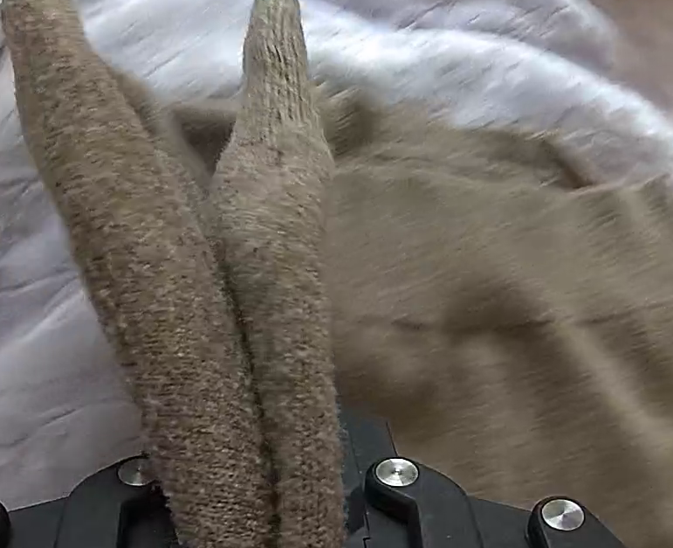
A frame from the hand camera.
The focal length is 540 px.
depth reading for the surface at (x=446, y=393) - 22.9 cm.
farther target (the surface at (x=37, y=233), the surface at (x=79, y=519)) - The surface at (x=37, y=233).
the surface at (x=46, y=480)/the surface at (x=480, y=515) farther from lens - The surface at (x=46, y=480).
estimated 3D distance, the surface at (x=446, y=393) to the surface at (x=37, y=233) - 18.7 cm.
the surface at (x=154, y=383) depth (from camera) - 7.5 cm.
depth reading for the surface at (x=367, y=281) - 23.1 cm.
estimated 3D distance, the surface at (x=154, y=383) to the surface at (x=367, y=281) - 16.1 cm.
